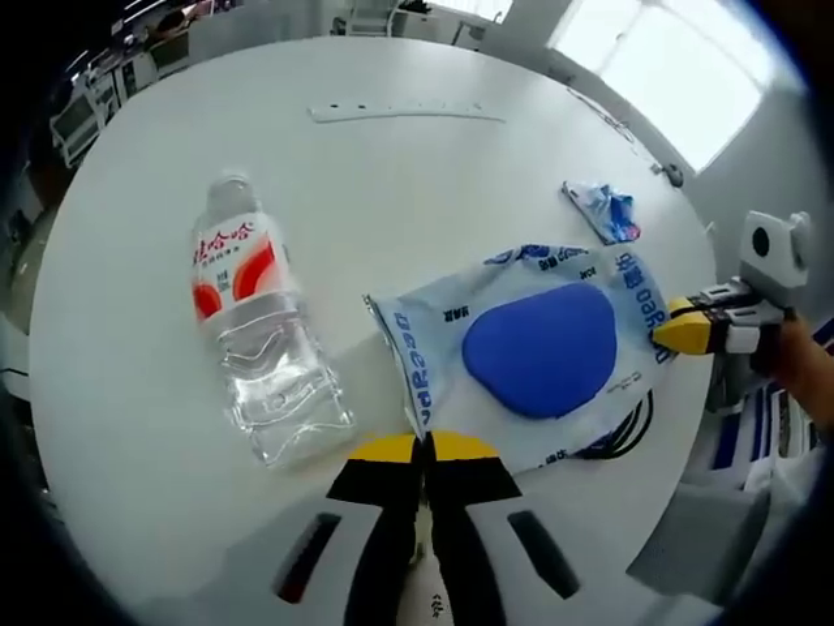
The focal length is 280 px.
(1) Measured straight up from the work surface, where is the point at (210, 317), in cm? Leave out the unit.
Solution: 5.3
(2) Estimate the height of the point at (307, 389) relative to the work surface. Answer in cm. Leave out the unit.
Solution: 4.1
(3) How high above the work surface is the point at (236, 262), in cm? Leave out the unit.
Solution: 5.5
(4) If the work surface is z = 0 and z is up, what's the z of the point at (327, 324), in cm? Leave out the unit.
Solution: 0.0
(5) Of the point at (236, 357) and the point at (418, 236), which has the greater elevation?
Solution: point at (236, 357)
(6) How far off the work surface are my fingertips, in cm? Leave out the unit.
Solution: 2.2
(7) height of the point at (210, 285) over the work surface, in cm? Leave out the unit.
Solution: 5.4
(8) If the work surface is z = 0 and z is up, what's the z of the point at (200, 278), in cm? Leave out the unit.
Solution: 5.3
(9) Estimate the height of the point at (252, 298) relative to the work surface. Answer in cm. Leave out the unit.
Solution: 5.4
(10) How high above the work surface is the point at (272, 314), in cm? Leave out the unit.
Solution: 5.1
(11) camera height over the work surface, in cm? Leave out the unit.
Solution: 15.2
